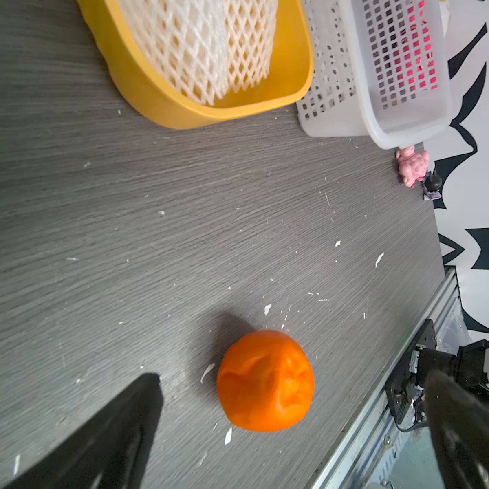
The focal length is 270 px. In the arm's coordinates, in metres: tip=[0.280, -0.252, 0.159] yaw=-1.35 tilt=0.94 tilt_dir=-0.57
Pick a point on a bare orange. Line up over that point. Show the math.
Bare orange: at (266, 375)
Where the gripper would land: (148, 331)
Offset right in the image ≈ 0.065 m
Offset up in the image ≈ -0.031 m
Image right, in the arm's axes = (cos(yaw), sin(yaw)) = (cos(-1.35), sin(-1.35)) = (0.219, -0.976)
Image up, in the arm's axes = (-sin(yaw), cos(yaw)) = (0.976, 0.219)
Move = offset right · image right + offset up · image up = 0.065 · (0.219, -0.976) + (-0.031) · (0.976, 0.219) = (-0.016, -0.070) m
Target = tip + move = (0.280, -0.252) + (-0.016, -0.070) = (0.264, -0.322) m
Length of the move = √((-0.016)² + (-0.070)²) = 0.072 m
Lined up before moving (within 0.02 m)? 0.072 ≥ 0.02, so no
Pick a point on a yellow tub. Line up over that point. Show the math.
Yellow tub: at (149, 94)
Where the gripper would land: (148, 331)
Offset right in the image ≈ -0.024 m
Offset up in the image ≈ 0.138 m
Image right, in the arm's axes = (cos(yaw), sin(yaw)) = (cos(-1.35), sin(-1.35)) = (0.219, -0.976)
Image up, in the arm's axes = (-sin(yaw), cos(yaw)) = (0.976, 0.219)
Move = offset right · image right + offset up · image up = -0.024 · (0.219, -0.976) + 0.138 · (0.976, 0.219) = (0.129, 0.054) m
Target = tip + move = (0.280, -0.252) + (0.129, 0.054) = (0.409, -0.198) m
Length of the move = √(0.129² + 0.054²) = 0.140 m
Lined up before moving (within 0.02 m)? 0.140 ≥ 0.02, so no
